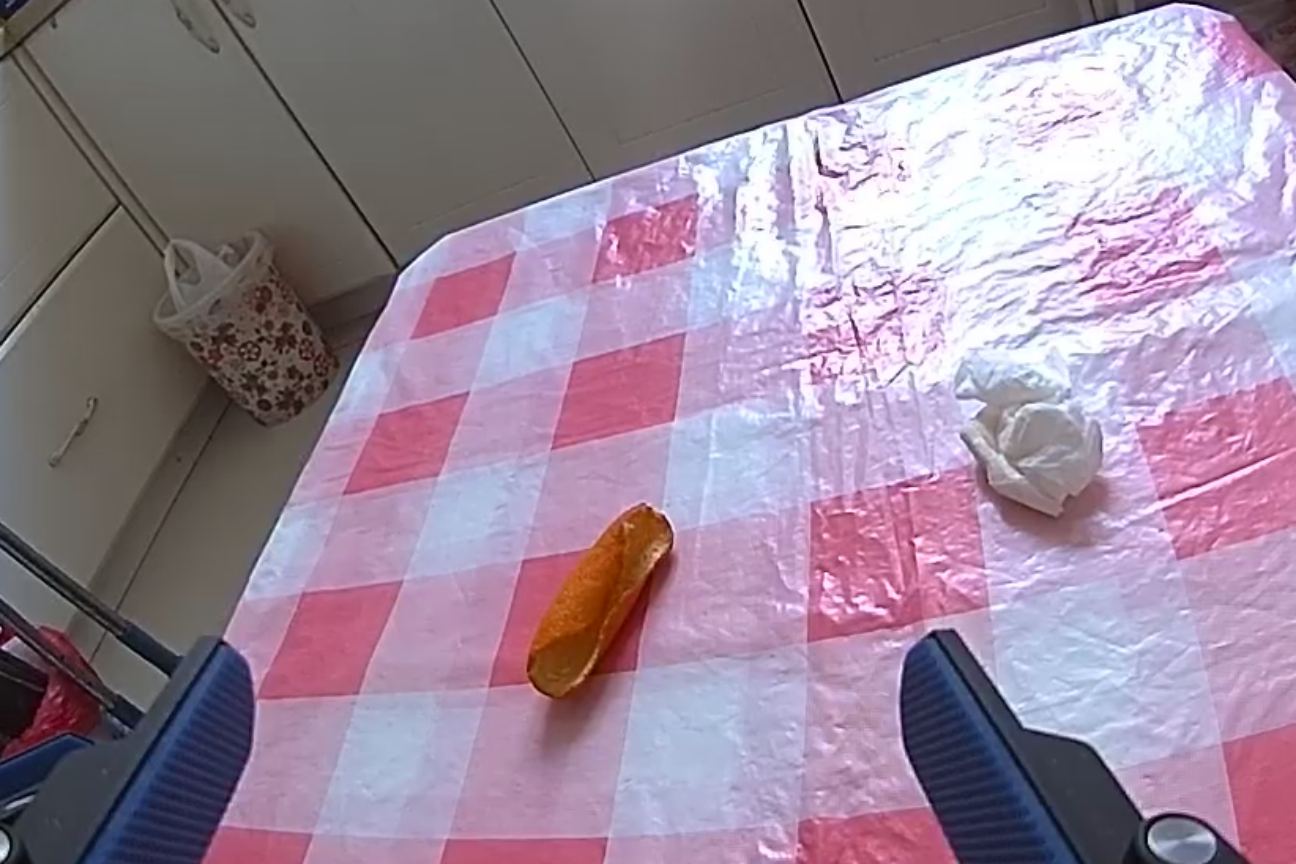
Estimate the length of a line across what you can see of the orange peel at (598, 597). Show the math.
Actual size ≈ 7.2 cm
Edges: (539, 691), (656, 509)
Apparent size = √((656 − 539)² + (691 − 509)²) = 216 px
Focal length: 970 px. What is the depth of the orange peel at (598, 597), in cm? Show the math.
Depth = focal length × actual size ÷ apparent size = 970 × 7.2 ÷ 216 = 32.3 cm
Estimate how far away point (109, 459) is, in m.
1.378
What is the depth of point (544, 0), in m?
1.191
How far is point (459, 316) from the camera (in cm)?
52.2
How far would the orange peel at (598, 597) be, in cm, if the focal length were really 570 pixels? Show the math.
Depth = focal length × actual size ÷ apparent size = 570 × 7.2 ÷ 216 = 19.0 cm
